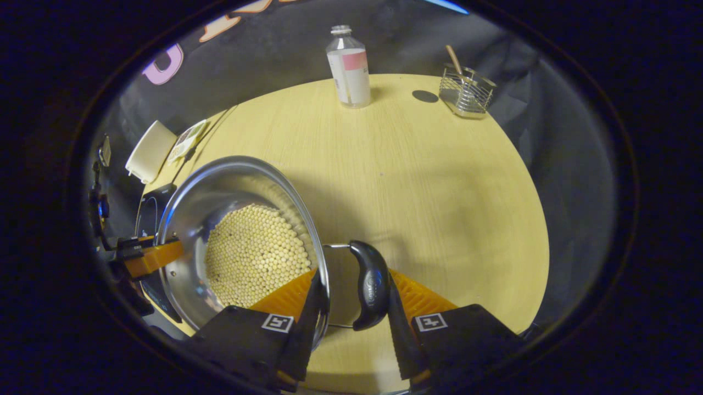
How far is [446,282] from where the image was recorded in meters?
0.16

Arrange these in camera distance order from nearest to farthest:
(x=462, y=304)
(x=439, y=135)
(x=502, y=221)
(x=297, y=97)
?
(x=462, y=304), (x=502, y=221), (x=439, y=135), (x=297, y=97)

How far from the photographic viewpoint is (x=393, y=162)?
227 millimetres

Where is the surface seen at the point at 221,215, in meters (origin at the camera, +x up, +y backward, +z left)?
(-0.024, -0.209, 0.196)

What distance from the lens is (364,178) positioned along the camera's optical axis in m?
0.22

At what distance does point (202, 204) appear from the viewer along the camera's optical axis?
0.19 metres

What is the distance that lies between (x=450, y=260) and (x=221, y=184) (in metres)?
0.30

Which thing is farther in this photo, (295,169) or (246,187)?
(295,169)

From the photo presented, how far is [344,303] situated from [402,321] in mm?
113

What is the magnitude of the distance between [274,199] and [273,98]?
0.35 metres

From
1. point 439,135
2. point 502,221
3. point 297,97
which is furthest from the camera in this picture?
point 297,97

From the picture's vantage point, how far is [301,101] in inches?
12.41

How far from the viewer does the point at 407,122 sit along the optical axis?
257 mm

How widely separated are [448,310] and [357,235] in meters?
0.14

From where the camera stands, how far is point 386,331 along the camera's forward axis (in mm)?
139

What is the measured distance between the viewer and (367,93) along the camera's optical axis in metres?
0.26

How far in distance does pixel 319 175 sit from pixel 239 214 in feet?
0.43

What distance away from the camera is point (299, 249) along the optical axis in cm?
18.6

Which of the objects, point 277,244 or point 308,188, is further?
point 308,188

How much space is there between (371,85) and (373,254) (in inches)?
15.74

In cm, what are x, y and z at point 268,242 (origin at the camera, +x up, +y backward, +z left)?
(-5.7, -19.5, 10.4)

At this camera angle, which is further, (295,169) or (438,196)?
(295,169)

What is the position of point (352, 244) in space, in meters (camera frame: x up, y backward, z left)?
(-0.036, -0.126, 0.000)
